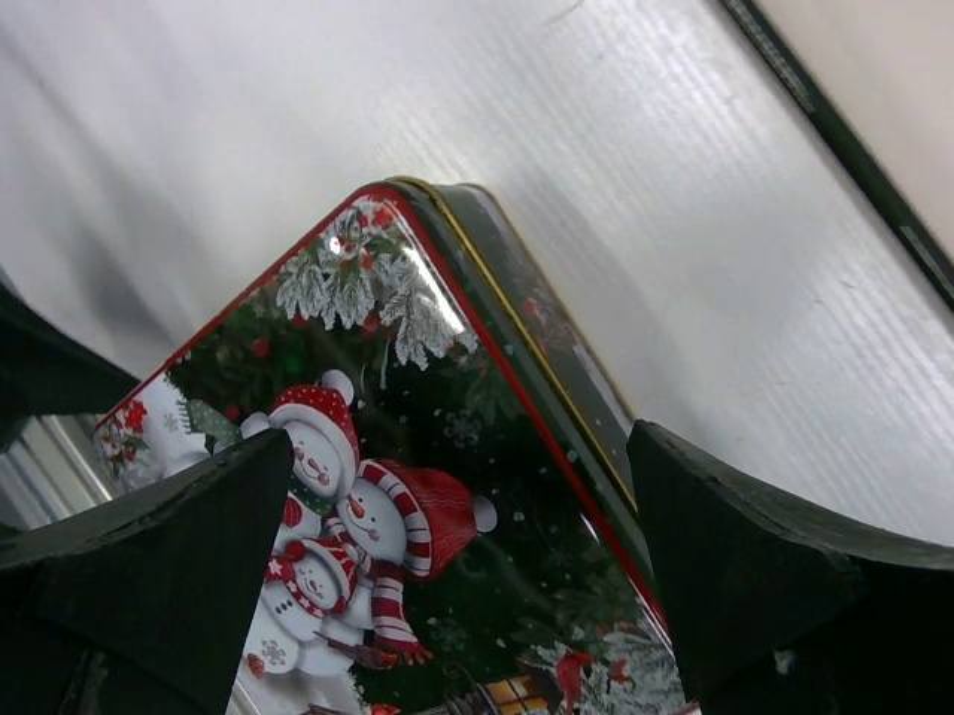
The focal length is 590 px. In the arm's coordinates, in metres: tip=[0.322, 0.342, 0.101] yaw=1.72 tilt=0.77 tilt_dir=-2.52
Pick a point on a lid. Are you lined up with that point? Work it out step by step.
Lid: pixel (459, 447)
Going straight down, the gripper lands at: (474, 427)
Offset right in the picture ≈ -0.004 m
Offset up in the picture ≈ -0.006 m
Picture right, in the arm's axes = (cos(yaw), sin(yaw)) = (cos(1.72), sin(1.72)) = (-0.149, 0.989)
Picture up, in the arm's axes = (-sin(yaw), cos(yaw)) = (-0.989, -0.149)
Move = offset right × picture right + offset up × picture up = -0.004 × (-0.149, 0.989) + (-0.006) × (-0.989, -0.149) = (0.007, -0.003) m
New position = tip + move = (0.322, 0.342) + (0.007, -0.003) = (0.329, 0.339) m
Distance to move = √(0.007² + (-0.003)²) = 0.008 m
Lined up (within 0.02 m)? 0.008 < 0.02, so yes
